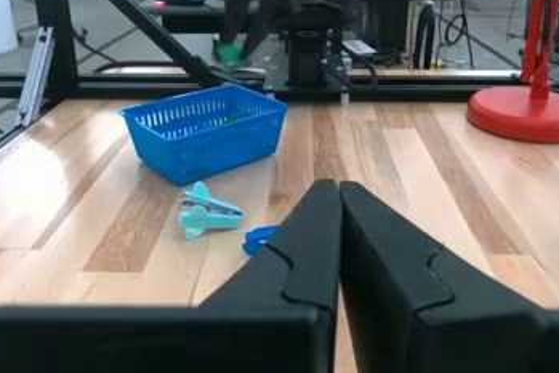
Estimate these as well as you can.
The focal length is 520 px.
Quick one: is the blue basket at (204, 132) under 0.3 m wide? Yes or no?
Yes.

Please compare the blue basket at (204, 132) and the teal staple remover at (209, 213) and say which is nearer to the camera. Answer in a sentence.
Depth-wise, of the blue basket at (204, 132) and the teal staple remover at (209, 213), the nearer is the teal staple remover.

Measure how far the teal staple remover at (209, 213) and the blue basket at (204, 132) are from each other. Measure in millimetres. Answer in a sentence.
Measured point to point, the teal staple remover at (209, 213) and the blue basket at (204, 132) are 95 mm apart.

